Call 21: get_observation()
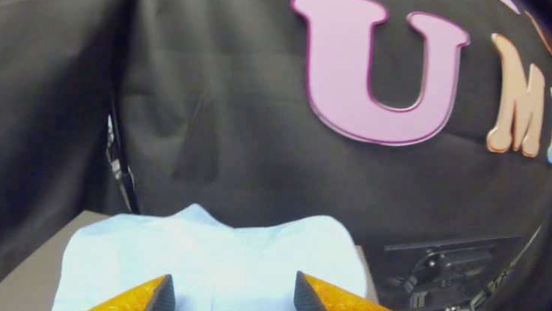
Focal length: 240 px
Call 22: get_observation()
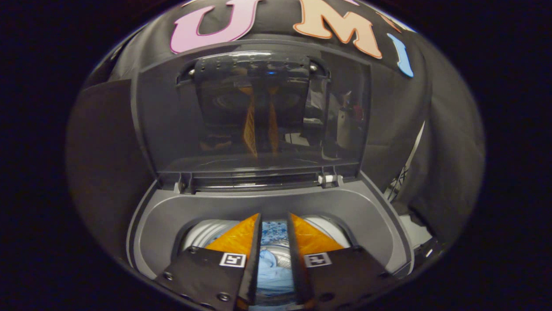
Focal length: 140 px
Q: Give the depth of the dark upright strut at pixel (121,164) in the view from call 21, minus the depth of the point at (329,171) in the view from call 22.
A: 273mm
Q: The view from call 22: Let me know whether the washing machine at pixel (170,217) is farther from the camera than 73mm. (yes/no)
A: Yes
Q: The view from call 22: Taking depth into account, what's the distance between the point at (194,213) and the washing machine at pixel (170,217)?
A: 44mm
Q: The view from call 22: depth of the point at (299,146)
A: 202mm
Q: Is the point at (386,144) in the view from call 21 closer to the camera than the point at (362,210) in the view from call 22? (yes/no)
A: No
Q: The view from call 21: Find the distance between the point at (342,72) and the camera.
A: 408mm
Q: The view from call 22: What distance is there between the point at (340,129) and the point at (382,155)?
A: 508mm
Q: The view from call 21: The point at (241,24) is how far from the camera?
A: 394mm
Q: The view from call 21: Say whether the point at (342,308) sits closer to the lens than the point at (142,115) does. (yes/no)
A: Yes
